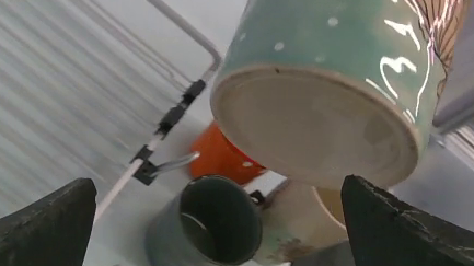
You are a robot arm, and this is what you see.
### Would sliding the orange mug located at (219, 158) rightward in the image start closing the horizontal gap to the cup located at (331, 79)?
yes

### From the camera's view, does putting your hand on the left side of the cup located at (331, 79) and pushing move the cup located at (331, 79) toward the dark grey mug located at (207, 232)?
no

### Is `depth(the orange mug located at (219, 158)) - depth(the cup located at (331, 79))` negative or positive?
positive

### To stretch a string straight from the camera to one object, which needs the longer string, the orange mug located at (219, 158) or the cup located at (331, 79)?
the orange mug

